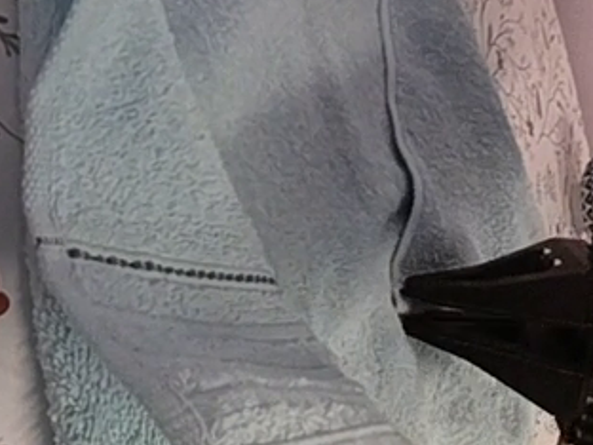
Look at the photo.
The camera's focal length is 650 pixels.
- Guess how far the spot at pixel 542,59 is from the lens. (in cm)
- The depth is 57.8 cm.
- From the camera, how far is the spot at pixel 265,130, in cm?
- Estimated at 20.6 cm.
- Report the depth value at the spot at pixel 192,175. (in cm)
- I'd estimate 16.1 cm.
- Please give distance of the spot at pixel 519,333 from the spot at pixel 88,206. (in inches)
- My estimate is 7.0 in.
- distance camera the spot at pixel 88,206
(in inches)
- Around 5.5 in.
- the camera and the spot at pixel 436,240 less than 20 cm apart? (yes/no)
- No
